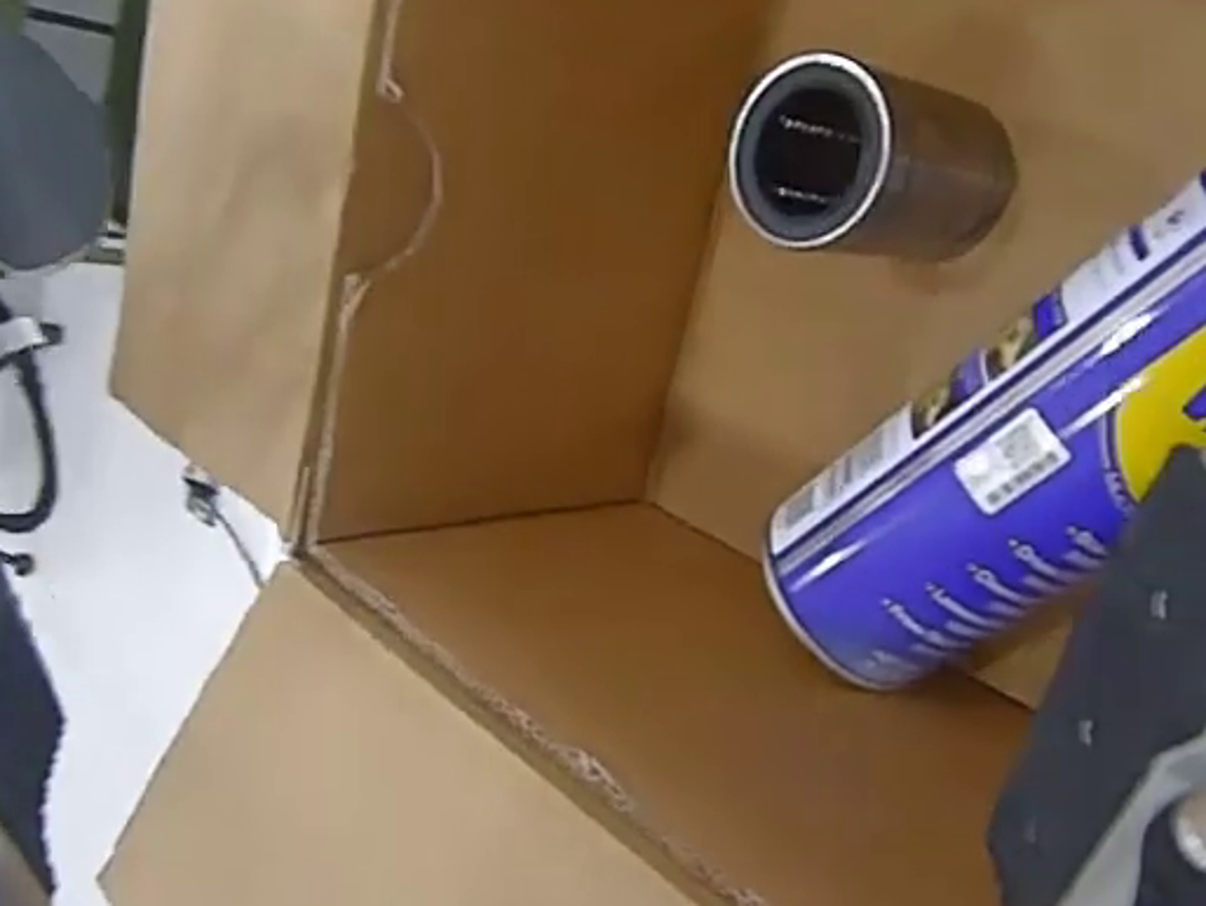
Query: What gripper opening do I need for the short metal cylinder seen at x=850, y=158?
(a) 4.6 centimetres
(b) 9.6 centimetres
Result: a
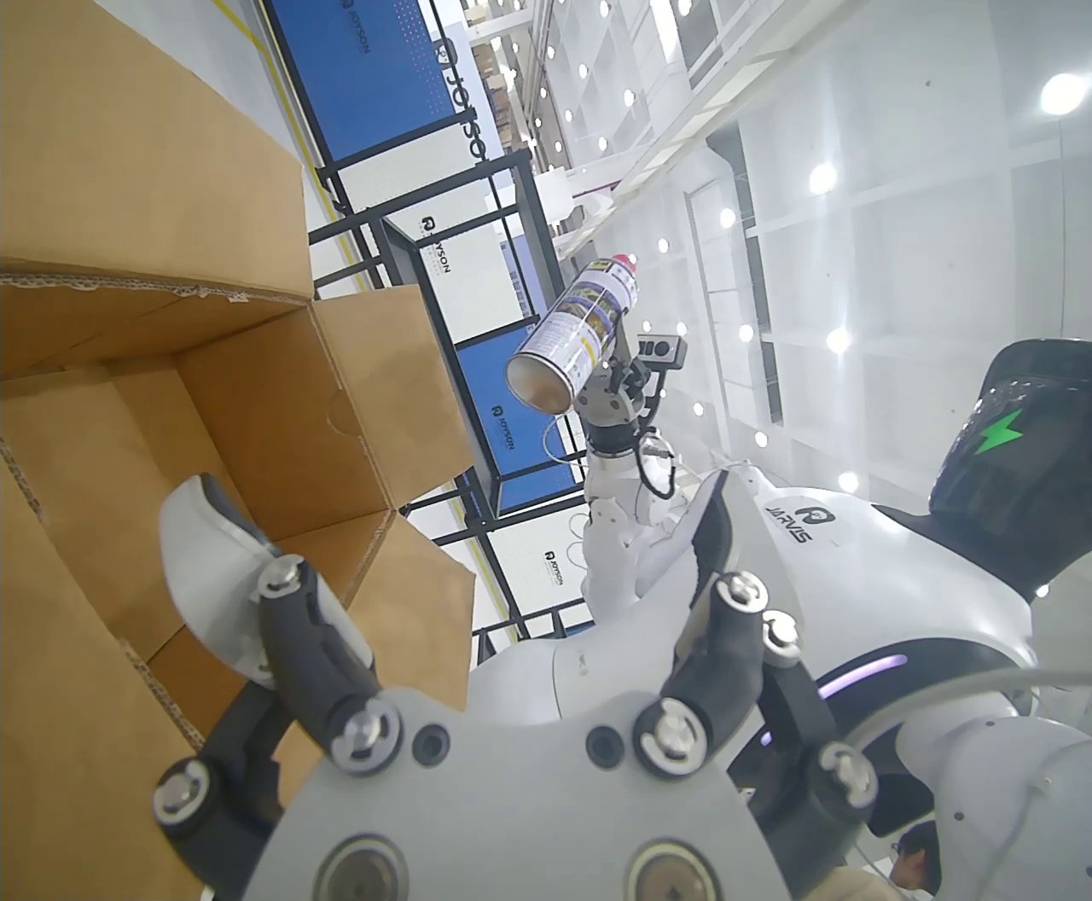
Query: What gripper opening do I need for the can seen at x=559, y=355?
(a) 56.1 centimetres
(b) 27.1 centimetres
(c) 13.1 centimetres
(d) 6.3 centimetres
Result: d
